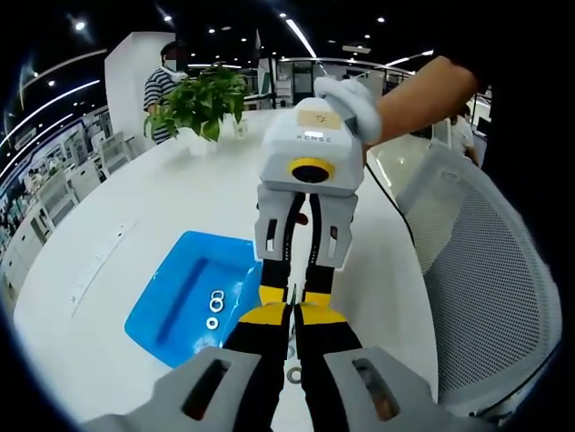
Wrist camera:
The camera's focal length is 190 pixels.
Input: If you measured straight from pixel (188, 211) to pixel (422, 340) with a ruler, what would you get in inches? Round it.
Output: From pixel (188, 211) to pixel (422, 340) it is 18 inches.
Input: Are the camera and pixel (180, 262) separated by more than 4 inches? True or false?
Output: True.
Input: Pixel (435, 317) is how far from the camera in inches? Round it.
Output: The z-distance from the camera to pixel (435, 317) is 7 inches.
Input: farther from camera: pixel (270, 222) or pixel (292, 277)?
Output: When pixel (270, 222) and pixel (292, 277) are compared by camera distance, the farther is pixel (292, 277).
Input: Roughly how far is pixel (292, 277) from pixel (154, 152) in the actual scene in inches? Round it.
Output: The 3D distance between pixel (292, 277) and pixel (154, 152) comes to 40 inches.
